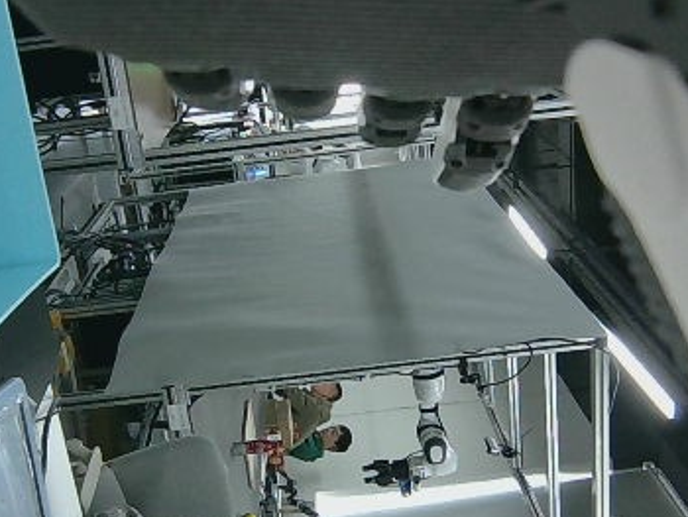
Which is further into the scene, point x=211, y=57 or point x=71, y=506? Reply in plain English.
Point x=71, y=506, it's more distant.
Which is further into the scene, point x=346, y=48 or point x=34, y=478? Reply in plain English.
Point x=34, y=478, it's more distant.
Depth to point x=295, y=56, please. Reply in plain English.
Roughly 9.7 cm.
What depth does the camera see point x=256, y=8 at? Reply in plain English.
It's 9.0 cm away.
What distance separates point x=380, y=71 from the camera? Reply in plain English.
Maybe 9.9 cm.
